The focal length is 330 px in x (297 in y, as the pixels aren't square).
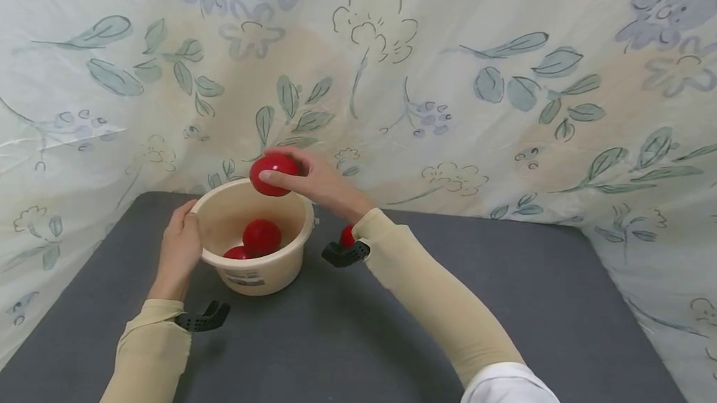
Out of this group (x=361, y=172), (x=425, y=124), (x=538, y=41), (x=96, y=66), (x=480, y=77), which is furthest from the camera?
(x=361, y=172)

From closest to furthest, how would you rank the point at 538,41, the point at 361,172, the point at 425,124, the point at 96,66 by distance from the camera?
the point at 96,66
the point at 538,41
the point at 425,124
the point at 361,172

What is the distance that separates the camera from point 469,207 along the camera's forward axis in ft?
2.42

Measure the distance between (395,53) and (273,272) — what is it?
40.3 centimetres

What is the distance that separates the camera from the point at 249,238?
1.845 feet

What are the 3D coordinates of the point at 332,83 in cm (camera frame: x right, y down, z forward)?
(-4.0, -20.2, 49.6)

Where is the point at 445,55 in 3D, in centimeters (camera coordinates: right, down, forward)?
(12.6, -23.5, 47.5)

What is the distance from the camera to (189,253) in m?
0.43

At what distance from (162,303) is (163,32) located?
405 mm

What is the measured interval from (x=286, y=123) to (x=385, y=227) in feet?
0.92

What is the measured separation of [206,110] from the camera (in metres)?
0.52

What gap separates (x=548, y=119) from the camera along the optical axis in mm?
554

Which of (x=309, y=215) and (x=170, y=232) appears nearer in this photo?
(x=170, y=232)

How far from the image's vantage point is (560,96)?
0.52 meters

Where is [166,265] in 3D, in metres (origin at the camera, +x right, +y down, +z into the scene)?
(-0.248, 0.091, 0.417)

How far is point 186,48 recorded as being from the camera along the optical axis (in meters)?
0.47

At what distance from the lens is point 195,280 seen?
61.8 cm

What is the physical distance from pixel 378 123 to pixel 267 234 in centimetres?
29.0

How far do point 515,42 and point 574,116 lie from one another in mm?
185

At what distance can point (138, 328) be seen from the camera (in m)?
0.37

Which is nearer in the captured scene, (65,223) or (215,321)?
(215,321)

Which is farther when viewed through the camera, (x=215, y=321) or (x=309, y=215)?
(x=309, y=215)

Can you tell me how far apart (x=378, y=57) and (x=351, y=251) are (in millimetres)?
298
